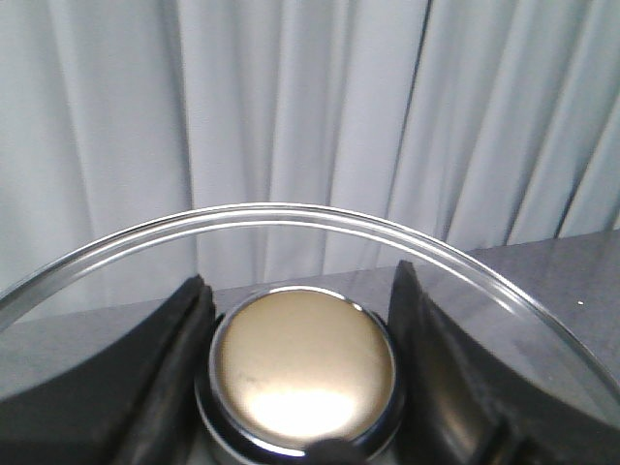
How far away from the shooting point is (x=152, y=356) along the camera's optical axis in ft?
0.263

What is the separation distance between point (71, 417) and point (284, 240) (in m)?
0.622

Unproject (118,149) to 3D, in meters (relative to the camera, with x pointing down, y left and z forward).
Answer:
(-0.068, 0.212, 0.526)

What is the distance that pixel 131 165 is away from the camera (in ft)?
1.772

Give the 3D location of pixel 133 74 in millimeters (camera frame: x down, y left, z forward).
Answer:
(-143, 185, 499)

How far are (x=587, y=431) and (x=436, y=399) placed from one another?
0.026m

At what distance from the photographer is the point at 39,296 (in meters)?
0.167

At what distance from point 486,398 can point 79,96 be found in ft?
1.658

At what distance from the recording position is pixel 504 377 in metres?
0.078

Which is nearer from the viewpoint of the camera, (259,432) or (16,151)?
(259,432)

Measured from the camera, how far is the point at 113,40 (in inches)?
18.65

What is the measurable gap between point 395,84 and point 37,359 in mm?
527

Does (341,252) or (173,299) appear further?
(341,252)

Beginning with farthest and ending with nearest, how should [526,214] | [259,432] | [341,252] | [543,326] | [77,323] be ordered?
[526,214] > [341,252] > [77,323] > [543,326] > [259,432]

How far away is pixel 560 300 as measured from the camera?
718 mm

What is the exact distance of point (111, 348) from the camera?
8.2cm

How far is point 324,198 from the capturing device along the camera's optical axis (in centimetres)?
67.7

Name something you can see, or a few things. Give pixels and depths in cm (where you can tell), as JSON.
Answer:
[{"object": "curtain", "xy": [292, 116], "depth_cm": 58.7}, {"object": "round brass-coloured lid knob", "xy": [302, 372], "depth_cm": 9.5}, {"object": "glass lid", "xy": [282, 216]}]
